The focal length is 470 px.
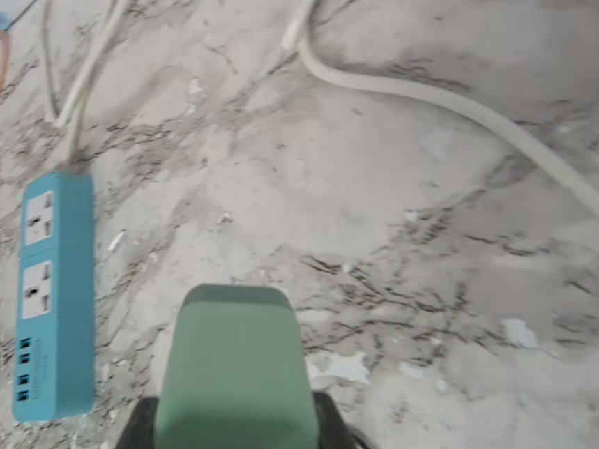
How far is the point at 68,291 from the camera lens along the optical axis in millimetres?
311

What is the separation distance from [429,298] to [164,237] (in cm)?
16.6

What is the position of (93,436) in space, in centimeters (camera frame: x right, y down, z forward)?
(-13.8, 13.0, 31.1)

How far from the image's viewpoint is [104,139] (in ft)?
1.14

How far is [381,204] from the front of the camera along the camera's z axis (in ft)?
0.79

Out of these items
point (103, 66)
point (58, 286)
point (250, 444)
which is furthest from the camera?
point (103, 66)

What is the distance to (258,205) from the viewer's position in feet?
0.89

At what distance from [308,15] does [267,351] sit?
0.756 feet

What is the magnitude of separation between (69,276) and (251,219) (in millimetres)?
143

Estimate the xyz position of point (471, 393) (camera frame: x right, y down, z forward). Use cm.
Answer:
(6.6, 6.2, 21.5)

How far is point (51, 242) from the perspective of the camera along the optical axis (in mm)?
313

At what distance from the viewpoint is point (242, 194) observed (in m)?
0.28

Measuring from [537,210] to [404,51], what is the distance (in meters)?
0.09

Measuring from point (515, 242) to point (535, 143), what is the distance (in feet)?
0.13

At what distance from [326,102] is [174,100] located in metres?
0.12

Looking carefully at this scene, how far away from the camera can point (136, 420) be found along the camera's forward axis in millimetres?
88

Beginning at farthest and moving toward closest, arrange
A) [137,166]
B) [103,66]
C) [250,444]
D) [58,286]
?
1. [103,66]
2. [137,166]
3. [58,286]
4. [250,444]

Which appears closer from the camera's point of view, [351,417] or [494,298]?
[494,298]

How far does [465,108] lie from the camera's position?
224 millimetres

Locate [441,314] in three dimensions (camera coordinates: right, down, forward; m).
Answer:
(0.059, 0.034, 0.223)

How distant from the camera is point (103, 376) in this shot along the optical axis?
0.31 meters

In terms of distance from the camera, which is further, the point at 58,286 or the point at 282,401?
the point at 58,286

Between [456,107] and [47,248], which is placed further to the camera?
[47,248]
